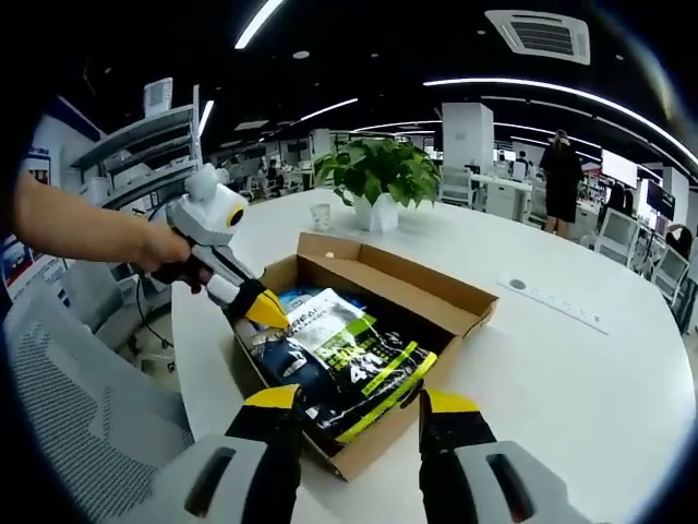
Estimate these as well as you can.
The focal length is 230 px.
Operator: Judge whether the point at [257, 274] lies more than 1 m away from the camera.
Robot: No.
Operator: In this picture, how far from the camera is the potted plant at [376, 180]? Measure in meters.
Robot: 0.55
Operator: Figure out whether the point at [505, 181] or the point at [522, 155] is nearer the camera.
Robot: point at [505, 181]
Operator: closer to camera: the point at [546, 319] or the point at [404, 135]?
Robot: point at [546, 319]
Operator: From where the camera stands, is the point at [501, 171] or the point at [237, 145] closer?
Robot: point at [501, 171]
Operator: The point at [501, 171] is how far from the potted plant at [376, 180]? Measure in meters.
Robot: 5.05
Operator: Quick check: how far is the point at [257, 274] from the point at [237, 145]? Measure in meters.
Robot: 6.70
